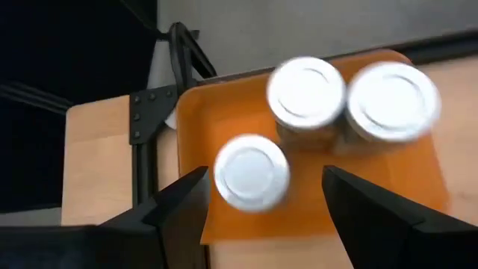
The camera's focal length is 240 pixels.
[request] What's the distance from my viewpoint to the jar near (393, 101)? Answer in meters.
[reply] about 0.130 meters
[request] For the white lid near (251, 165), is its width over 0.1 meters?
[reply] no
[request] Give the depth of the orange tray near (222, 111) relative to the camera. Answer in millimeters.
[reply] about 253 millimeters
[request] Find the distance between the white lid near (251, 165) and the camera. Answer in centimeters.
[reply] about 14.4 centimeters
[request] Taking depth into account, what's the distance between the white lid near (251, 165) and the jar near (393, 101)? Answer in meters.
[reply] about 0.086 meters
